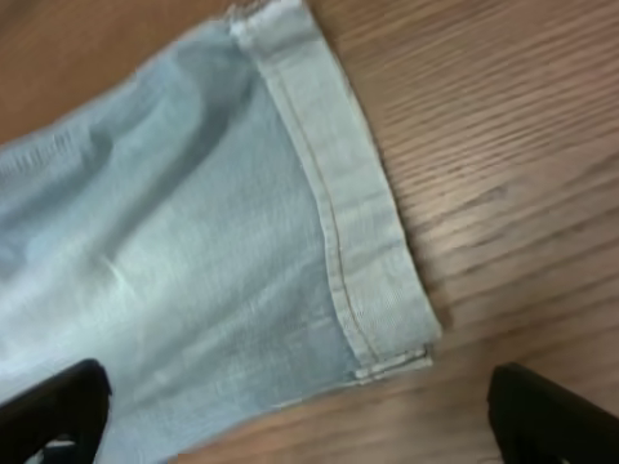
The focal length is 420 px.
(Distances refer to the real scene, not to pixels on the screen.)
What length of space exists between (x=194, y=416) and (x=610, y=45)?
0.866 feet

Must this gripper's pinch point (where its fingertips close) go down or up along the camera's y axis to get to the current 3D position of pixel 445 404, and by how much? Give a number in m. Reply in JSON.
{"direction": "down", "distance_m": 0.041}

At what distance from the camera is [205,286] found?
0.231 metres

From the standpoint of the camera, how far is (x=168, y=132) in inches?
9.45

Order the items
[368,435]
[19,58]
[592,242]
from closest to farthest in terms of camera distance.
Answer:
[592,242] → [368,435] → [19,58]

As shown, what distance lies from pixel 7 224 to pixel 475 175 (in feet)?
0.980

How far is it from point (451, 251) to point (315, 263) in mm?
65

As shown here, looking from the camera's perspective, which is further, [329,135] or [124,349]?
[124,349]

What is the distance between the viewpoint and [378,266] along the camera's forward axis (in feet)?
0.654

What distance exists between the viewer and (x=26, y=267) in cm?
27.3

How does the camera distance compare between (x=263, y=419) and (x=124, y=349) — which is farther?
(x=124, y=349)

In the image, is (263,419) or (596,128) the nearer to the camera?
(596,128)

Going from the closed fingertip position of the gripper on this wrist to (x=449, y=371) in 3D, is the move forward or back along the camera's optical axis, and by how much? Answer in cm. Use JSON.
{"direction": "forward", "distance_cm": 9.0}

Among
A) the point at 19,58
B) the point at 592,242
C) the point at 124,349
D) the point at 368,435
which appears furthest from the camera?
the point at 19,58

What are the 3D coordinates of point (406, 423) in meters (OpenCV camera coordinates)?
(0.044, 0.086, 0.189)

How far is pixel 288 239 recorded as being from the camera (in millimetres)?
217

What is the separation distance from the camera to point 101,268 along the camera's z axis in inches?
9.90

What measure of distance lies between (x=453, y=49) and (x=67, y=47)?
26.2 cm

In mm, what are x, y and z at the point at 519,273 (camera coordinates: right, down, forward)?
(89, 18, 179)

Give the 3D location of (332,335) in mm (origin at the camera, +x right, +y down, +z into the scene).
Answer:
(11, 50, 204)

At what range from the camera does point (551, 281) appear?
175 millimetres

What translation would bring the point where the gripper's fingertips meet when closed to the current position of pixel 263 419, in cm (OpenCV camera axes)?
(-2.1, 6.1, 11.7)

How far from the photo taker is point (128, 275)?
0.246m

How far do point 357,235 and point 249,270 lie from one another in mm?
61

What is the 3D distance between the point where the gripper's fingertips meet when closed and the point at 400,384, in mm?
112

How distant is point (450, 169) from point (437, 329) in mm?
72

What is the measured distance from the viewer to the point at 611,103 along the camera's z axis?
173 mm
